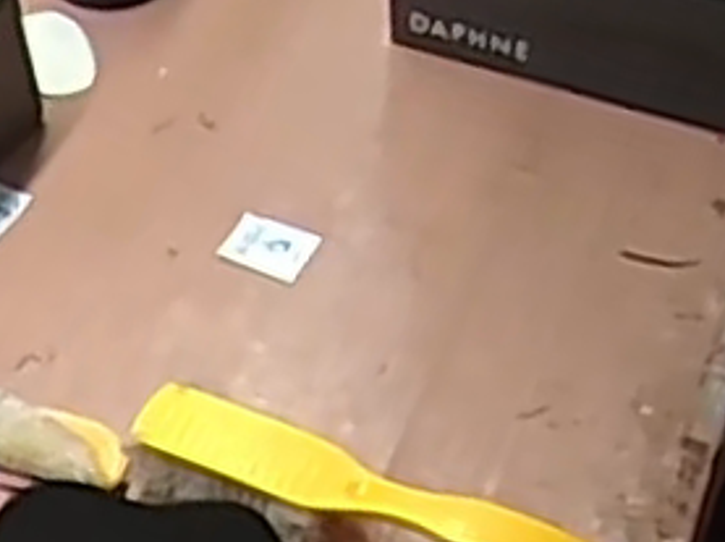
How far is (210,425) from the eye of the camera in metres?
0.723

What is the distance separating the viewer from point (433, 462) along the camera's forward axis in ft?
2.420

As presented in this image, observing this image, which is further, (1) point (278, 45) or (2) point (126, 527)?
(1) point (278, 45)

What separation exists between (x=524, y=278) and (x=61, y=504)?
0.893 ft

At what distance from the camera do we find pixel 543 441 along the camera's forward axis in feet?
2.453

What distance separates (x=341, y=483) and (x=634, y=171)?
0.279 metres

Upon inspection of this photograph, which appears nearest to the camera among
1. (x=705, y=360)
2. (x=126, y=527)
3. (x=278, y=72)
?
(x=126, y=527)

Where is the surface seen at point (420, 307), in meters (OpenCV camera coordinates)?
(0.029, 0.019, 0.815)

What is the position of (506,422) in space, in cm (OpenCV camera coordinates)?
(6.8, 7.1, 75.6)

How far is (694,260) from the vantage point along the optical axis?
825 millimetres

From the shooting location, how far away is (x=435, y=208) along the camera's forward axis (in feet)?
2.827

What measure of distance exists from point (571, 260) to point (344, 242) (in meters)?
0.120

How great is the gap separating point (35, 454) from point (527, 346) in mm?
240

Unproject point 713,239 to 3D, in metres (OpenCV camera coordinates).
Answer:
(0.181, -0.016, 0.832)

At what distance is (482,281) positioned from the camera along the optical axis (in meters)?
0.827

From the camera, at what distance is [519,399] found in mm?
764

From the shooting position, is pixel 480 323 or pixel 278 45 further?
pixel 278 45

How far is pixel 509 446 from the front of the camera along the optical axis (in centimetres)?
74.6

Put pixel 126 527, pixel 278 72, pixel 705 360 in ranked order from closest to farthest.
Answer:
pixel 126 527, pixel 705 360, pixel 278 72

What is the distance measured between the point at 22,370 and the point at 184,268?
0.100 metres

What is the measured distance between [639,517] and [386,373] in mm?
146

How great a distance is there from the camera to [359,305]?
816 millimetres
